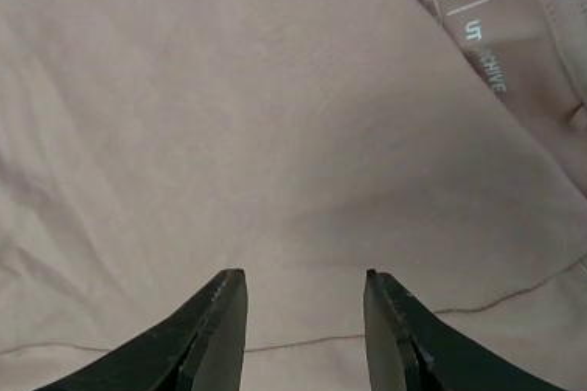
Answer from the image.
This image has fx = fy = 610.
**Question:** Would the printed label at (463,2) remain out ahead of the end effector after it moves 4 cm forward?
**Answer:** yes

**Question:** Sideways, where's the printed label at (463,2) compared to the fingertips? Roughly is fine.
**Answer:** 4 cm right

